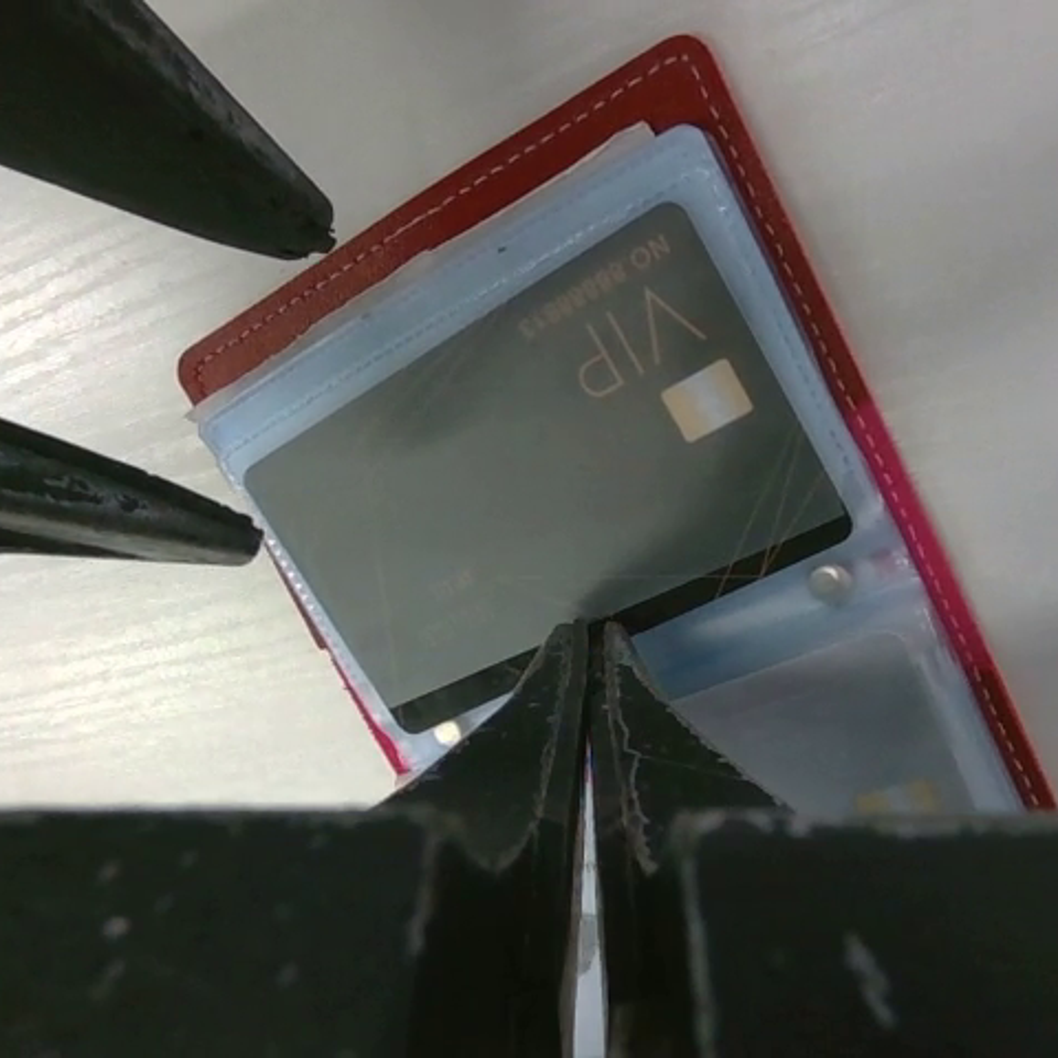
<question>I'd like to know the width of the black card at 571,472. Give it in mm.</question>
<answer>~53 mm</answer>
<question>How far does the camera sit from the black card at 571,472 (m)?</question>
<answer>~0.146 m</answer>
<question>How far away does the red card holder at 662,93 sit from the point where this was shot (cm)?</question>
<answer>~13.6 cm</answer>
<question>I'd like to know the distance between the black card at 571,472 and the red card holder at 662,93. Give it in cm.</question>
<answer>~5.6 cm</answer>
